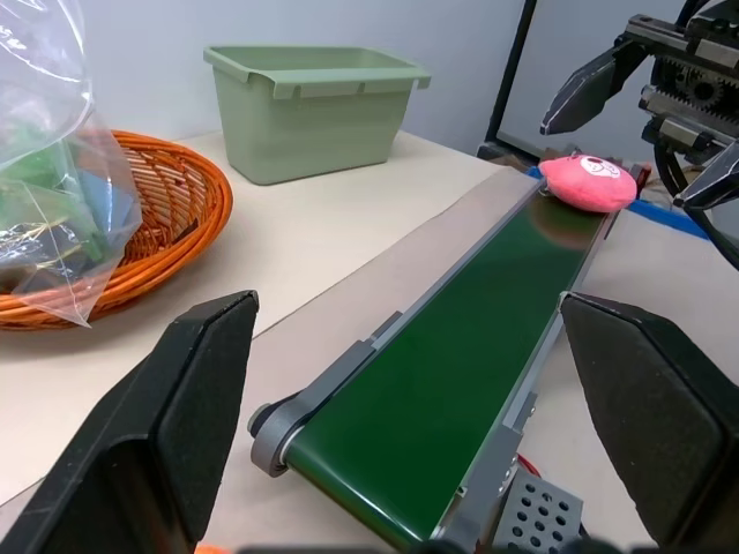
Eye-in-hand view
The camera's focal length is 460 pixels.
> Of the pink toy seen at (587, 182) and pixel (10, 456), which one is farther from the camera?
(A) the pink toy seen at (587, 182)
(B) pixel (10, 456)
A
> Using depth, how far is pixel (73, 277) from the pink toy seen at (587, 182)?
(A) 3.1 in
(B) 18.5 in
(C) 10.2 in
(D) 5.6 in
B
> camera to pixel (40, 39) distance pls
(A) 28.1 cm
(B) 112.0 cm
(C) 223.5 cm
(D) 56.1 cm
A
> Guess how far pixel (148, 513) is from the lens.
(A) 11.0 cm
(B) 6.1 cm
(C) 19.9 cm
B
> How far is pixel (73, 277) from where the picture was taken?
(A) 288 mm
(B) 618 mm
A
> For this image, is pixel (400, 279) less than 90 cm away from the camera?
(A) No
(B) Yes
B
